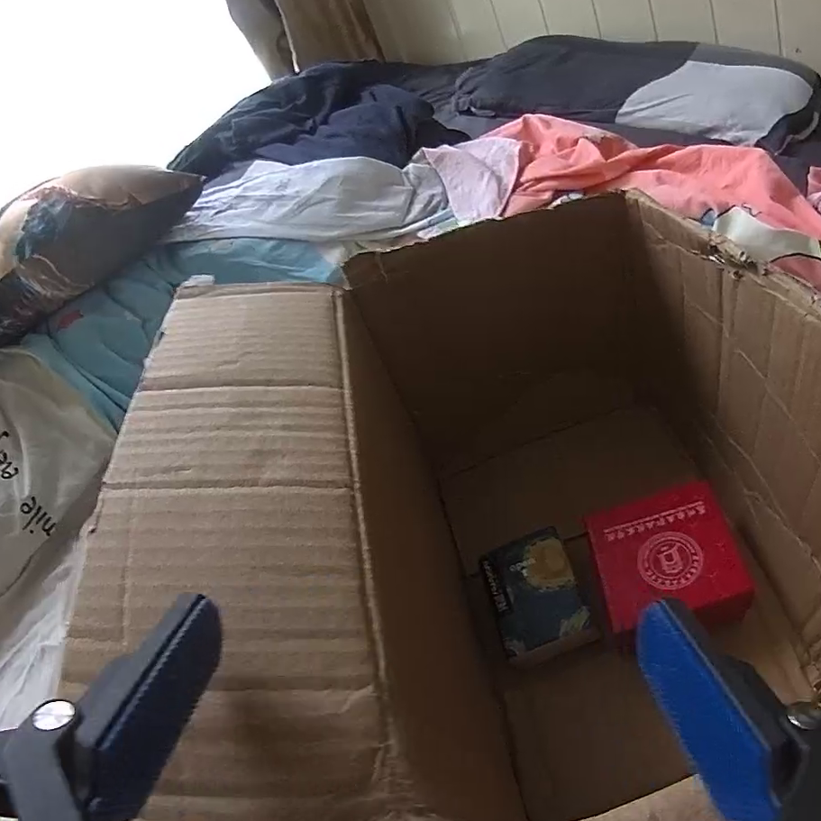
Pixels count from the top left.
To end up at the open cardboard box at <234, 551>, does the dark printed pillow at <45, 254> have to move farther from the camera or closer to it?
closer

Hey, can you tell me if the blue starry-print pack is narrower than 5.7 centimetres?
yes

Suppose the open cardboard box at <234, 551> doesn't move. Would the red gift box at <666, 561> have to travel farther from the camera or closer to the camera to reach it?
closer

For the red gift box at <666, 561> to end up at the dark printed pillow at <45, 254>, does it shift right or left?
left

